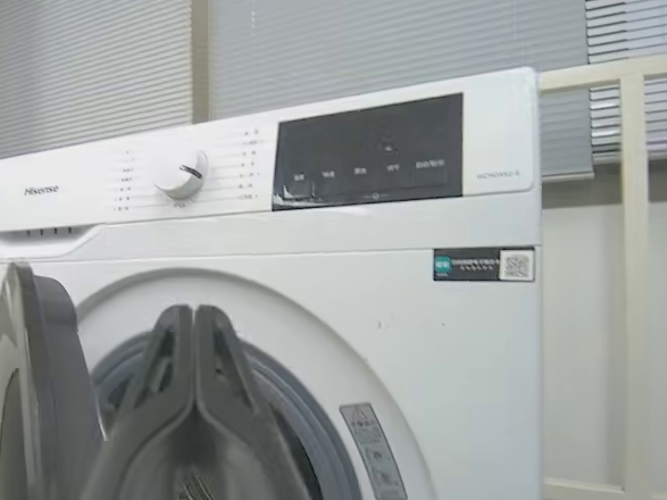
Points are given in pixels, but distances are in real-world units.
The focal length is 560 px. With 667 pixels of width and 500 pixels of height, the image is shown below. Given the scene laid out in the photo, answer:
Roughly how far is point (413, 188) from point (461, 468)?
202 mm

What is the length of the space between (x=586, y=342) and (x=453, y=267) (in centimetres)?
84.1

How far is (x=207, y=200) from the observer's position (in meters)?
0.510

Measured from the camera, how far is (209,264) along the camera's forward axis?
1.630 ft

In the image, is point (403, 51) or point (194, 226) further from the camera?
point (403, 51)

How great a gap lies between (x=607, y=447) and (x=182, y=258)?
97.2cm

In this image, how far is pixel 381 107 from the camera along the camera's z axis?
47.5 centimetres

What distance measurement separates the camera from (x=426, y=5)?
4.414 ft

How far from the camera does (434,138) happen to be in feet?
1.511

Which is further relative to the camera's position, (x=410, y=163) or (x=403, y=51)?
(x=403, y=51)

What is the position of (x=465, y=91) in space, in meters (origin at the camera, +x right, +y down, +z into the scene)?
(0.095, -0.119, 0.456)

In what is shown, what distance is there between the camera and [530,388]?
16.61 inches

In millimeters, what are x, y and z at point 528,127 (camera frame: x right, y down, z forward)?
(133, -87, 443)

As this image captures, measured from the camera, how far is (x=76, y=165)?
0.574m

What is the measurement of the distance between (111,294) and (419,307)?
0.293 m

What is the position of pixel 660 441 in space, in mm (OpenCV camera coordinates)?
(561, 336, 1173)

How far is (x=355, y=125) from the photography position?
0.479 m

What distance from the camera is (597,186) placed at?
119.4 centimetres

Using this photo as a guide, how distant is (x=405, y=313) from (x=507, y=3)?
108.1 centimetres

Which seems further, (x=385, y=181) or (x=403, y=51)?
(x=403, y=51)

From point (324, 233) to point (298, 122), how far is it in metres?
0.102
